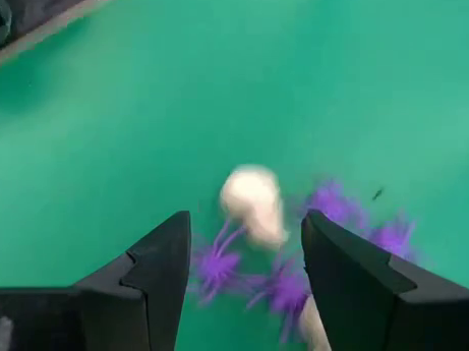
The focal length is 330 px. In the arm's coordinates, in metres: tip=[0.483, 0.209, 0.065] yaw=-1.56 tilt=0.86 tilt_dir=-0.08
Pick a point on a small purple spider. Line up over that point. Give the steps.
Small purple spider: pixel (285, 290)
Where the gripper would land: (230, 251)
Gap right in the image: about 0.022 m
Gap up in the image: about -0.015 m
Image right, in the arm's axes = (cos(yaw), sin(yaw)) = (cos(-1.56), sin(-1.56)) = (0.011, -1.000)
Image up, in the arm's axes = (-sin(yaw), cos(yaw)) = (1.000, 0.011)
Move = gap right * image right + gap up * image up = 0.022 * (0.011, -1.000) + (-0.015) * (1.000, 0.011) = (-0.015, -0.022) m
Goal = tip + move = (0.483, 0.209) + (-0.015, -0.022) = (0.468, 0.187) m
Length of the move = sqrt((-0.015)^2 + (-0.022)^2) = 0.027 m
Already lined up (within 0.02 m)? 0.027 >= 0.02, so no
